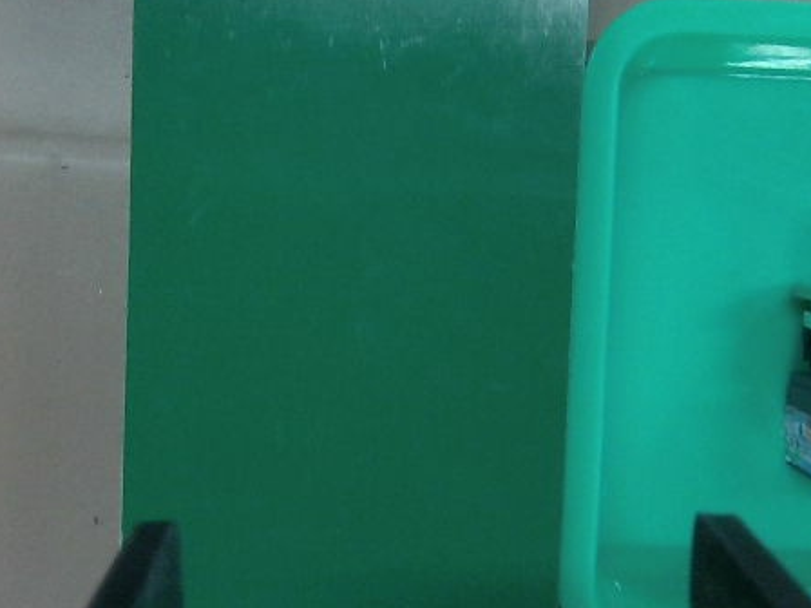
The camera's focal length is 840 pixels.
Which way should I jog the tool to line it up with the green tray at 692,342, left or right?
right
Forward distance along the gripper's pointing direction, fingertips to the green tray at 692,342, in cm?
19
